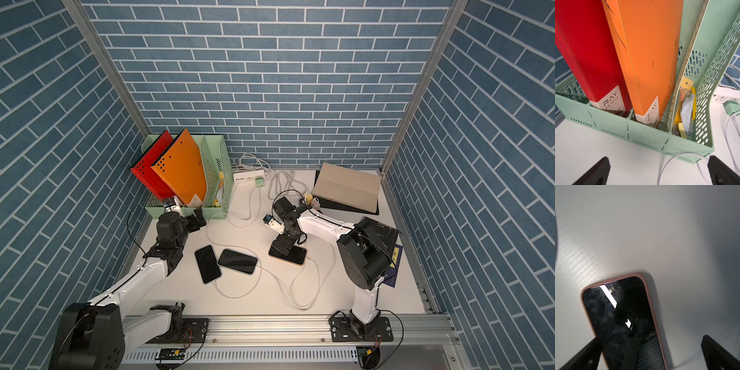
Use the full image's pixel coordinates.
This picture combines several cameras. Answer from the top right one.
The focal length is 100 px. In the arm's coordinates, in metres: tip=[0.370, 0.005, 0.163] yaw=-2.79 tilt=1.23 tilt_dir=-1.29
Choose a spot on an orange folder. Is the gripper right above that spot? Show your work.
Orange folder: pixel (650, 48)
Going straight down, the gripper lands at: (643, 182)
Error right in the image ≈ -0.021 m (as if seen from straight overhead; perspective puts the point's pixel right of the landing spot)
Error up in the image ≈ 0.130 m
Image right, in the arm's axes = (cos(yaw), sin(yaw)) = (cos(-2.79), sin(-2.79)) = (-0.939, -0.344)
Image up, in the arm's axes = (-sin(yaw), cos(yaw)) = (0.344, -0.939)
Move = error right × image right + error up × image up = -0.021 × (-0.939, -0.344) + 0.130 × (0.344, -0.939) = (0.064, -0.115) m
Target = tip + move = (0.370, 0.005) + (0.064, -0.115) = (0.434, -0.110) m
Length of the move = √(0.064² + (-0.115)²) = 0.132 m
Lined up (within 0.02 m)? 0.132 ≥ 0.02, so no
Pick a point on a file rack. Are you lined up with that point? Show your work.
File rack: pixel (642, 136)
Going straight down, the gripper lands at: (643, 182)
Error right in the image ≈ -0.015 m
Error up in the image ≈ 0.064 m
Image right, in the arm's axes = (cos(yaw), sin(yaw)) = (cos(-2.79), sin(-2.79)) = (-0.939, -0.344)
Image up, in the arm's axes = (-sin(yaw), cos(yaw)) = (0.344, -0.939)
Move = error right × image right + error up × image up = -0.015 × (-0.939, -0.344) + 0.064 × (0.344, -0.939) = (0.036, -0.055) m
Target = tip + move = (0.370, 0.005) + (0.036, -0.055) = (0.406, -0.050) m
Length of the move = √(0.036² + (-0.055)²) = 0.066 m
Lined up (within 0.02 m)? 0.066 ≥ 0.02, so no
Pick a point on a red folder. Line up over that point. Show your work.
Red folder: pixel (586, 48)
Going straight down, the gripper lands at: (643, 182)
Error right in the image ≈ -0.110 m
Error up in the image ≈ 0.120 m
Image right, in the arm's axes = (cos(yaw), sin(yaw)) = (cos(-2.79), sin(-2.79)) = (-0.939, -0.344)
Image up, in the arm's axes = (-sin(yaw), cos(yaw)) = (0.344, -0.939)
Move = error right × image right + error up × image up = -0.110 × (-0.939, -0.344) + 0.120 × (0.344, -0.939) = (0.145, -0.075) m
Target = tip + move = (0.370, 0.005) + (0.145, -0.075) = (0.515, -0.070) m
Length of the move = √(0.145² + (-0.075)²) = 0.163 m
Lined up before moving (within 0.02 m)? 0.163 ≥ 0.02, so no
